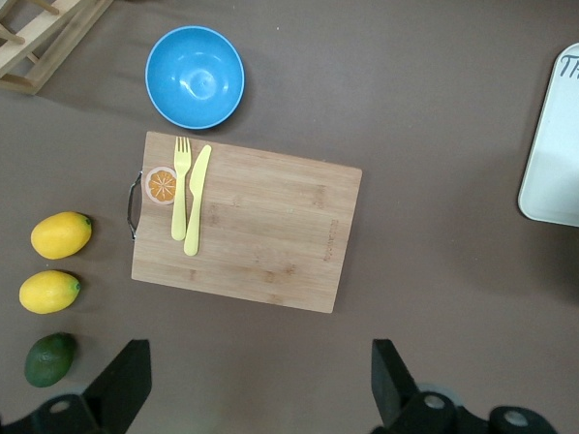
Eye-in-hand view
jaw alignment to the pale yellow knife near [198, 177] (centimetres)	left: 12.3; up: 6.9
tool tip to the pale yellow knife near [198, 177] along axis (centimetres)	41.1
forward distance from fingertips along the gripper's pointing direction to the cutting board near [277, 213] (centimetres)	41.9
